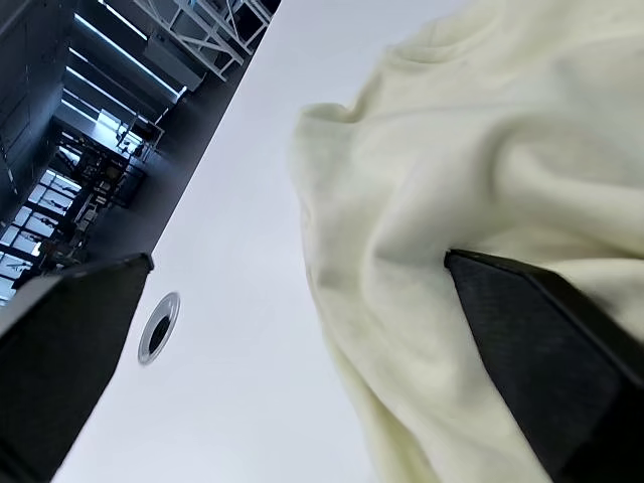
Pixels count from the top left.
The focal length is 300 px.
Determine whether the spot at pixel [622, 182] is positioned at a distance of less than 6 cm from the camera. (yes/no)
No.

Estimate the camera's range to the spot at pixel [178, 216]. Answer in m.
About 0.455 m.

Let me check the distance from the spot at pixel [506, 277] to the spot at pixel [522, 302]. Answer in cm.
About 0.6 cm.

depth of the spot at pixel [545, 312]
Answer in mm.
About 58 mm.

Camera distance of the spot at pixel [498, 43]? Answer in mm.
About 145 mm.

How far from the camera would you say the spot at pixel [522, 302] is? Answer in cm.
About 6.4 cm.

